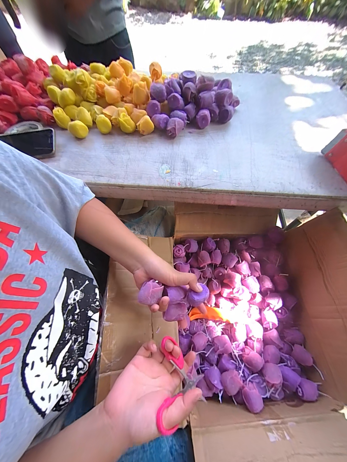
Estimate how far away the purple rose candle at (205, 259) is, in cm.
46.4
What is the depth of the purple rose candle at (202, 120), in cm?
42.3
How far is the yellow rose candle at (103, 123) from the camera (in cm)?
40.8
